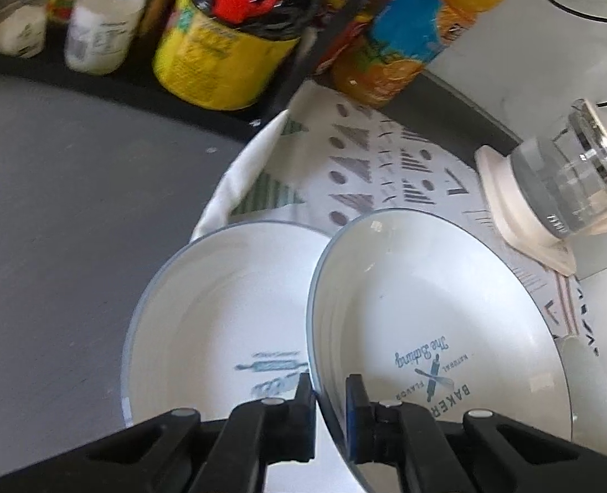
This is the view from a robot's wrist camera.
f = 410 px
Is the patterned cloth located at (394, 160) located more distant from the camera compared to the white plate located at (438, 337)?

yes

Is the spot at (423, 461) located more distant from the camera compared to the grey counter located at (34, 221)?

no

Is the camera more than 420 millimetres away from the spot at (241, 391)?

no

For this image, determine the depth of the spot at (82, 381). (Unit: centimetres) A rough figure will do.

20 centimetres

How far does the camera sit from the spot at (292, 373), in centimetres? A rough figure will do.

26 centimetres

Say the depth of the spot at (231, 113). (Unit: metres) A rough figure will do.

0.32 metres

